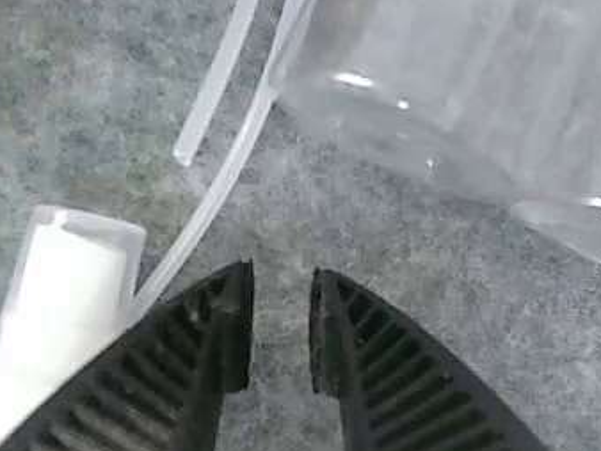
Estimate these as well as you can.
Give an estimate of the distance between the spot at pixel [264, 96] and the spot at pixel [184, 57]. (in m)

0.015 metres

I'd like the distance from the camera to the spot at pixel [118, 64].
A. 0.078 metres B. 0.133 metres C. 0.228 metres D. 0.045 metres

B

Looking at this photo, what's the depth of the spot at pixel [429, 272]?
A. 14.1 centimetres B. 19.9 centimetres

A

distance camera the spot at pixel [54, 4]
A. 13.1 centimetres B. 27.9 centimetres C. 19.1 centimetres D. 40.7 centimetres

A

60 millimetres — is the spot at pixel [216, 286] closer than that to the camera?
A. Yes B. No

B

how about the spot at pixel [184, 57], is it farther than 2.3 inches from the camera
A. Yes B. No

A

